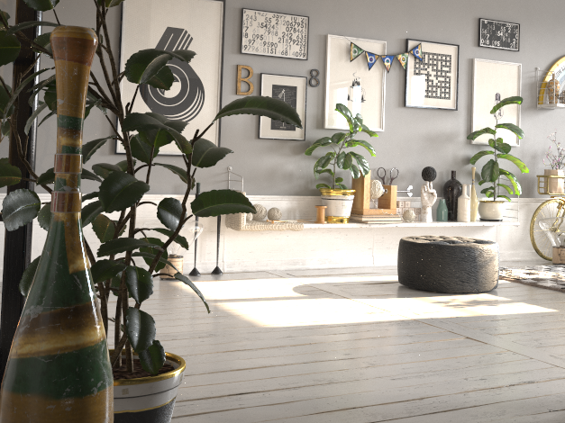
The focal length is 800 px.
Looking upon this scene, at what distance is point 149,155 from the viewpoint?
2.46 m

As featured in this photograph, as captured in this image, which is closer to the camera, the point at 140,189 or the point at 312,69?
the point at 140,189

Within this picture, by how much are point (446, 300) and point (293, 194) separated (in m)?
1.78

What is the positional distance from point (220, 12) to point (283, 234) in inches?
72.7

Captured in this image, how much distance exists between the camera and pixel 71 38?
5.09ft

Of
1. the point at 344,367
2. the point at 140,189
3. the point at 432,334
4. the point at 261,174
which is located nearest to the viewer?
the point at 140,189

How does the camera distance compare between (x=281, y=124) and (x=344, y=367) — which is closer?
(x=344, y=367)

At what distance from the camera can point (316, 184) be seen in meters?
6.63

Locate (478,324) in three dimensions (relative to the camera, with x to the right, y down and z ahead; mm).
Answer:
(1095, 628, 4466)

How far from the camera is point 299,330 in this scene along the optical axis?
13.8 ft

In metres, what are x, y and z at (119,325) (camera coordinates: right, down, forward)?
(-0.46, 0.32, 2.32)

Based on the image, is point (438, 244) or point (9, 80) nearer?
point (9, 80)

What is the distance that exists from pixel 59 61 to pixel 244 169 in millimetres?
4779

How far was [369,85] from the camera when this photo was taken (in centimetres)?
676

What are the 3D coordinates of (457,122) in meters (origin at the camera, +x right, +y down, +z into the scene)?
(1.61, -0.81, 7.22)

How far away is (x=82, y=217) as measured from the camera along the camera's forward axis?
91.1 inches

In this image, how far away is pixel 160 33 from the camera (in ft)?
19.5

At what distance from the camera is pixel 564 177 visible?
7.46 m

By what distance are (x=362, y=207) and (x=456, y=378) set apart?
10.8 ft

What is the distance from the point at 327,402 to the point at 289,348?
0.85 meters

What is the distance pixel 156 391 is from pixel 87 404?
0.63 m

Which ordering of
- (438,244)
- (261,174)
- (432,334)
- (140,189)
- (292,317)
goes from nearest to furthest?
(140,189) → (432,334) → (292,317) → (438,244) → (261,174)

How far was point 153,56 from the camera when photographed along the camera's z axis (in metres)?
2.17
